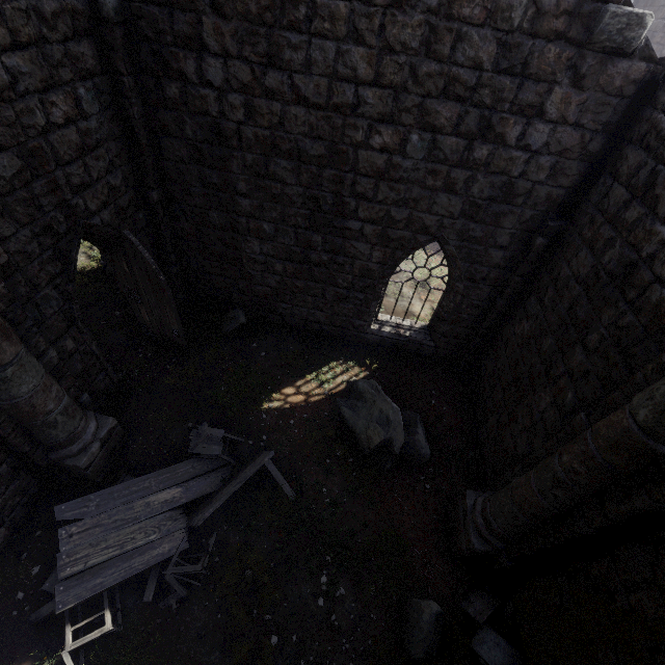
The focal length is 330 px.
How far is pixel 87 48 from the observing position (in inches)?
208

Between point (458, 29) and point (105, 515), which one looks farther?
point (105, 515)

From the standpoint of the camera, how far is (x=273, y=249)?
813cm

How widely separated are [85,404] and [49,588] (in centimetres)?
294

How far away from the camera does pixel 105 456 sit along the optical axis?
6.58 meters

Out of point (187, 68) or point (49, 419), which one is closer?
point (49, 419)

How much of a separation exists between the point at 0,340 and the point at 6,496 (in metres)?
3.10

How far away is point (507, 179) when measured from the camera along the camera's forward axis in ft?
20.6

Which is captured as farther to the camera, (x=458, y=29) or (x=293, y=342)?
(x=293, y=342)

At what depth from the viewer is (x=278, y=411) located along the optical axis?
8.00 metres

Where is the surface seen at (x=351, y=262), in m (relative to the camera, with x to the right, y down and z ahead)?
(0.46, -1.69, 8.00)

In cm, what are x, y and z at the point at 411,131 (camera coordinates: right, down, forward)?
(142, -359, 593)

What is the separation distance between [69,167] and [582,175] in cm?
885

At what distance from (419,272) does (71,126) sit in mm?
10643

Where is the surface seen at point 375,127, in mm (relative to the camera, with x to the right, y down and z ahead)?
(773, -3677, 5957)

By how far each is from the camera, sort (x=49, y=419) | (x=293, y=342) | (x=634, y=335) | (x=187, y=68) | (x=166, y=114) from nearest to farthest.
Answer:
(x=634, y=335) < (x=49, y=419) < (x=187, y=68) < (x=166, y=114) < (x=293, y=342)

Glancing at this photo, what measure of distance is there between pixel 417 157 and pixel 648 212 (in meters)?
3.62

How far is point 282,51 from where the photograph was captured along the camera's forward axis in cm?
543

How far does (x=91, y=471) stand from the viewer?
6.26 metres

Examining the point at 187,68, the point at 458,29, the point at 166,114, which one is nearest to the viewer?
the point at 458,29

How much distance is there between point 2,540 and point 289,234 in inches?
302

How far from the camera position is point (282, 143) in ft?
21.0

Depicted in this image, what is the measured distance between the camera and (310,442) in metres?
7.46
